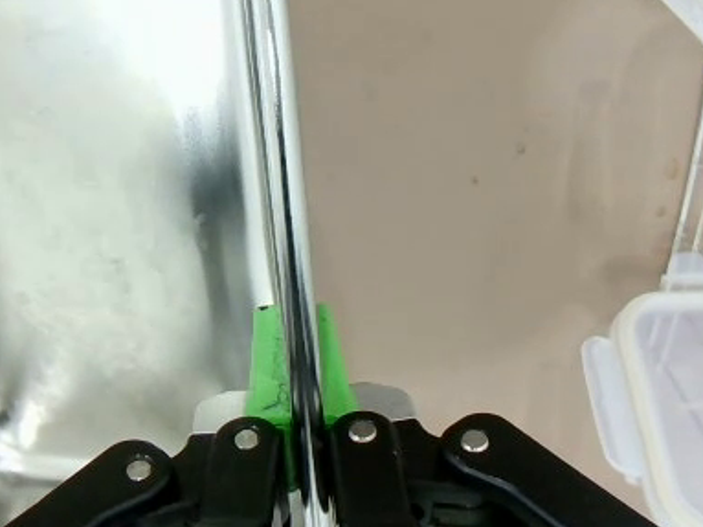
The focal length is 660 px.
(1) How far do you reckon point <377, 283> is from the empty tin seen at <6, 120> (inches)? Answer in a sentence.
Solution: My estimate is 8 in.
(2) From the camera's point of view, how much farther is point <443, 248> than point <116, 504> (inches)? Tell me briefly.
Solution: Around 9 in, I think.
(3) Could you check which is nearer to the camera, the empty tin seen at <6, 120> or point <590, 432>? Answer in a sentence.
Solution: That would be the empty tin seen at <6, 120>.
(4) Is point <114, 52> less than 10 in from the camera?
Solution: yes
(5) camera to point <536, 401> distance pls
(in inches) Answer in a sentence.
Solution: It's roughly 15 in from the lens.
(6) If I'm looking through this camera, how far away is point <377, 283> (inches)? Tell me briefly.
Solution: 13 in from the camera.
